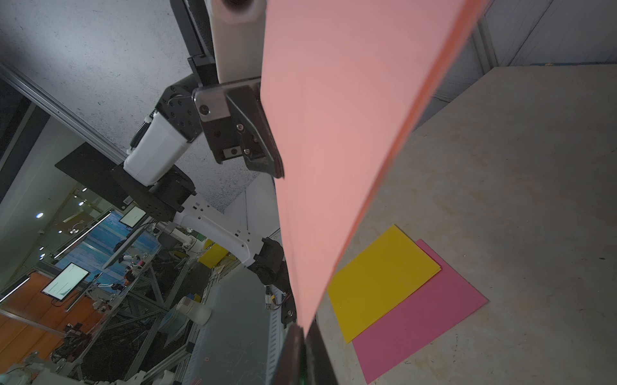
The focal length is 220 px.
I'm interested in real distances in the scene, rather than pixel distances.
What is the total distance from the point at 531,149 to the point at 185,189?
2.137 feet

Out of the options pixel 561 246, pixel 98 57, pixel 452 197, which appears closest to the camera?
pixel 561 246

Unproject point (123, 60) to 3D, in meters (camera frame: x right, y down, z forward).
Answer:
(-0.483, -0.359, 0.576)

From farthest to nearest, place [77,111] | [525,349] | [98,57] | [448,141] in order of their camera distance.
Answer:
[77,111], [98,57], [448,141], [525,349]

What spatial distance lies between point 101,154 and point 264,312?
0.752 m

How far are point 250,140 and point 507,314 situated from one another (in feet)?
1.187

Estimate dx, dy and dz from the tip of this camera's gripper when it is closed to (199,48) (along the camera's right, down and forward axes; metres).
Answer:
(-0.110, -0.201, 0.129)

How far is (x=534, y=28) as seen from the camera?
47.3 centimetres

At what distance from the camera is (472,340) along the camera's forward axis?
0.914ft

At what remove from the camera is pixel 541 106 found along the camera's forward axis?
41.9 cm

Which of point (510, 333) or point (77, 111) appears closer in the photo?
point (510, 333)

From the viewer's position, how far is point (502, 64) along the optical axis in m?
0.584

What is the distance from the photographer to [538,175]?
0.347 meters

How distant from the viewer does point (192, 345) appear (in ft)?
2.410

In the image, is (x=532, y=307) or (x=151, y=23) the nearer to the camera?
(x=532, y=307)

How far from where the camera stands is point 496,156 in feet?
1.368

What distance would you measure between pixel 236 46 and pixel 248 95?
0.032 metres

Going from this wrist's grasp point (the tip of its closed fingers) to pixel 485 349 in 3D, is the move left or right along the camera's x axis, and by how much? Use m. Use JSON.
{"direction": "right", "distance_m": 0.222}

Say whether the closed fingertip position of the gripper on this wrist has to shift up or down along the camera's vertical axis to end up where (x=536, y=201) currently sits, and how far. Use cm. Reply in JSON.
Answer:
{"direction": "up", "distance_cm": 5.6}

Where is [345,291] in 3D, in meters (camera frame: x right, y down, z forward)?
(0.087, 0.172, 0.459)

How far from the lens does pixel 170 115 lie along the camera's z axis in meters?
0.288

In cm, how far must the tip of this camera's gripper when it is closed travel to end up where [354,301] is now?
37.1

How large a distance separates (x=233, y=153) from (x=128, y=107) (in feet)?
2.105

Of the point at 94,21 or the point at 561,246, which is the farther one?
the point at 94,21

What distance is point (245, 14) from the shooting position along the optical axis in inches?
5.64

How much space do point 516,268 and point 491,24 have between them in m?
0.597

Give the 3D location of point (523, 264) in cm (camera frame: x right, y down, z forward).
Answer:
(29.5, 7.5, 29.1)
